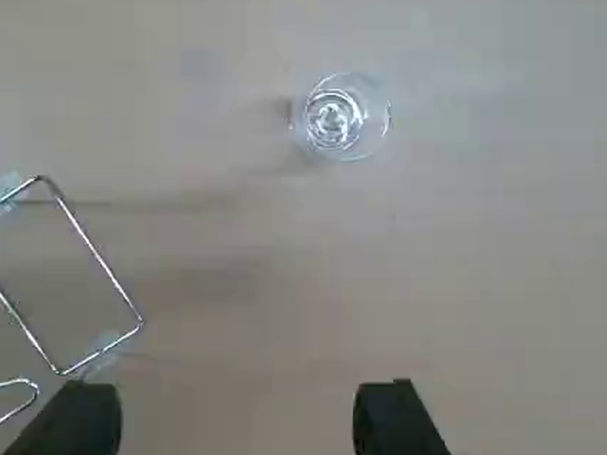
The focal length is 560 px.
Q1. Give an estimate of the distance between the goblet holder located at (45,274) and point (122,39). Roughly is fine. Answer in a sentence.
A1. The 3D distance between the goblet holder located at (45,274) and point (122,39) comes to 0.27 m.

Q2. Along the viewing direction, how far away is the goblet holder located at (45,274)? Roughly is fine. Answer in a sentence.
A2. The distance from the camera to the goblet holder located at (45,274) is 0.59 m.

Q3. Give me the range from the camera to point (178,32). Roughly is fine. Answer in a sentence.
A3. Looking through the camera, point (178,32) is about 0.56 m away.

Q4. Distance of point (48,234) from the lens? Roughly is fine. Answer in a sentence.
A4. The camera is separated from point (48,234) by 0.59 m.

Q5. Work out how far point (122,39) is from the camera's viewpoint. Roughly is fine. Answer in a sentence.
A5. Point (122,39) is at a depth of 0.56 m.

